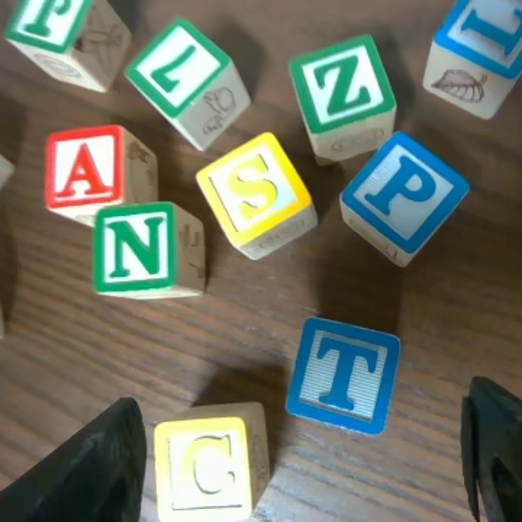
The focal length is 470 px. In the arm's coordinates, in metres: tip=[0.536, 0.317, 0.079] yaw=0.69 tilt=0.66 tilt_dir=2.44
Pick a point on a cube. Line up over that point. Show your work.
Cube: at (253, 186)
Where the gripper would land: (313, 410)
Offset right in the image ≈ -0.020 m
Offset up in the image ≈ 0.071 m
Image right, in the arm's axes = (cos(yaw), sin(yaw)) = (cos(0.69), sin(0.69)) = (0.771, 0.637)
Image up, in the arm's axes = (-sin(yaw), cos(yaw)) = (-0.637, 0.771)
Move = offset right · image right + offset up · image up = -0.020 · (0.771, 0.637) + 0.071 · (-0.637, 0.771) = (-0.061, 0.042) m
Target = tip + move = (0.536, 0.317) + (-0.061, 0.042) = (0.475, 0.359) m
Length of the move = √((-0.061)² + 0.042²) = 0.074 m
Lined up before moving (within 0.02 m)? 0.074 ≥ 0.02, so no
